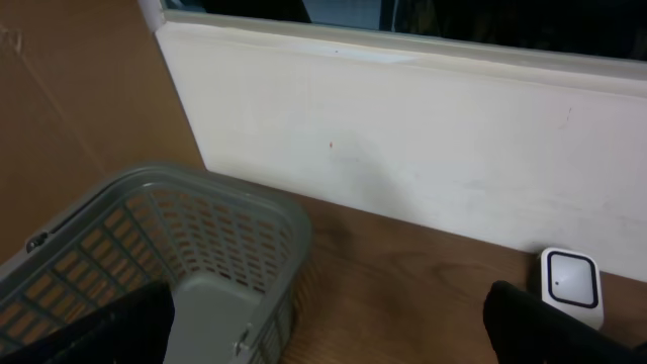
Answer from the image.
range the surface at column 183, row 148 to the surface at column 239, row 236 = 0.367 m
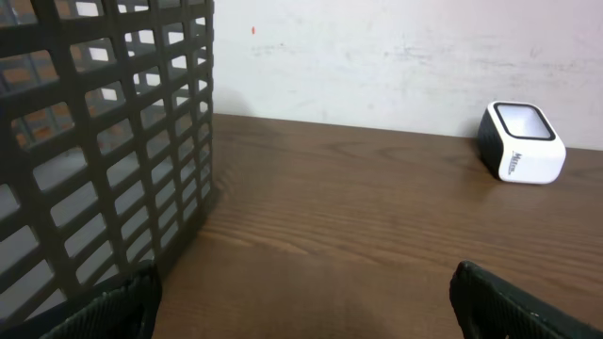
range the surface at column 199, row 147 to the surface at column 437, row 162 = 0.389 m
